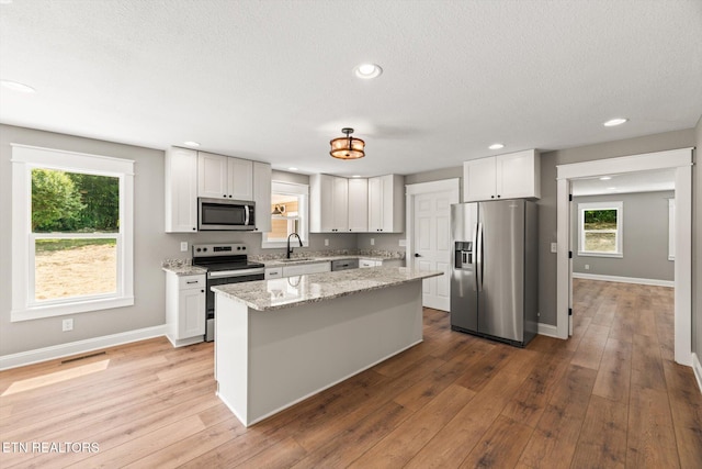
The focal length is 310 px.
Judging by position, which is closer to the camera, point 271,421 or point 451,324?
point 271,421

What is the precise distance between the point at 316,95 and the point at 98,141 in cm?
288

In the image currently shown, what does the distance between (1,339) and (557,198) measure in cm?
629

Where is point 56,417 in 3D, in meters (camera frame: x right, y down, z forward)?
(-2.14, 1.33, 2.22)

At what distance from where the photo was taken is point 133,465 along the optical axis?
1.77 metres

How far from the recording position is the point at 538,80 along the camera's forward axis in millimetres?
2105

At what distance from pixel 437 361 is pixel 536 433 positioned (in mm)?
1166

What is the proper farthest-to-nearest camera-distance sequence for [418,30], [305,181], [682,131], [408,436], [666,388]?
1. [305,181]
2. [682,131]
3. [666,388]
4. [408,436]
5. [418,30]

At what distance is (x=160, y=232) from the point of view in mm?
3945

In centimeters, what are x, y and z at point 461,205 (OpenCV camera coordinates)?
(148, -38, 412)

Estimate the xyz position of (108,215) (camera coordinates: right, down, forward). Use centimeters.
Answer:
(-287, -22, 362)

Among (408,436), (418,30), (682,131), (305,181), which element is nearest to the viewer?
(418,30)

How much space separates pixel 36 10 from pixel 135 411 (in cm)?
254

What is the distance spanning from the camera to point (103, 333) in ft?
11.7

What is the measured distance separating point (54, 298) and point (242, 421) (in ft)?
9.16

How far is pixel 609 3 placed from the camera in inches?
55.2

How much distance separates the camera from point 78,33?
1.61 m

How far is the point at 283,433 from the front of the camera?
2.05 metres

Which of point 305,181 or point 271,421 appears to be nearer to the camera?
point 271,421

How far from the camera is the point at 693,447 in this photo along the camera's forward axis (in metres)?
1.93

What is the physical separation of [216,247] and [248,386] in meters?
2.69

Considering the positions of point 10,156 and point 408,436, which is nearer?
point 408,436

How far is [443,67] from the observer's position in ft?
6.33
